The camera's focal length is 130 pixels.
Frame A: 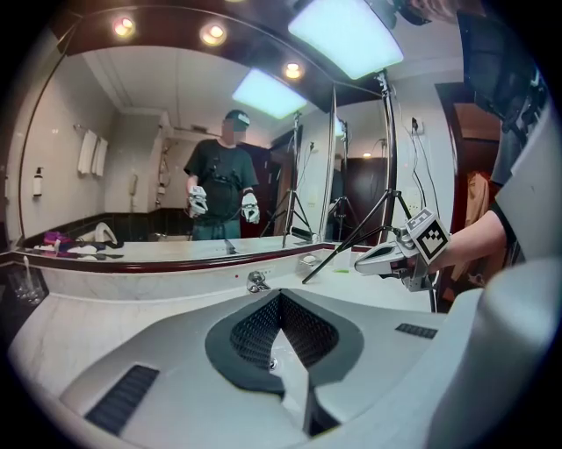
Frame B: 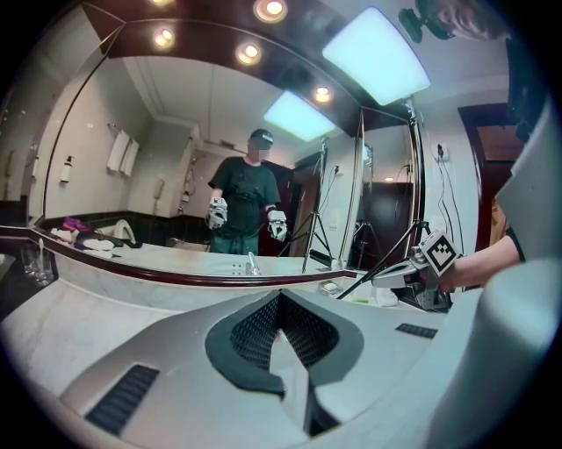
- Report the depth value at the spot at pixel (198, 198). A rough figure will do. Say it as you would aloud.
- One hundred ninety-five centimetres
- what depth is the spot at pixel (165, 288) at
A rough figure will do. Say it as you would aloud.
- Twenty-eight centimetres
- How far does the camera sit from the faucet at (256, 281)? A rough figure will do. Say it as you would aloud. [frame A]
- Thirty-five centimetres
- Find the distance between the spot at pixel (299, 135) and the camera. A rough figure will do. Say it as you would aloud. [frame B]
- Eighty-nine centimetres
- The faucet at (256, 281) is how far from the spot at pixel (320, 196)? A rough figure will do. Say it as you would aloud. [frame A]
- Eighty-nine centimetres
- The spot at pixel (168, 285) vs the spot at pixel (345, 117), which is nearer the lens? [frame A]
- The spot at pixel (168, 285)
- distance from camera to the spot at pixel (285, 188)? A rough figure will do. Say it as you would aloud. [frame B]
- One hundred ninety-nine centimetres
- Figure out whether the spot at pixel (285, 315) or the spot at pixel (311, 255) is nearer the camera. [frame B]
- The spot at pixel (285, 315)
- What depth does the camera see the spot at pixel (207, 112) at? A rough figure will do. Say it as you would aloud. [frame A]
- One hundred twenty-four centimetres
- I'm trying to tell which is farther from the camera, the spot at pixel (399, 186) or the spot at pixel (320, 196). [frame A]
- The spot at pixel (320, 196)
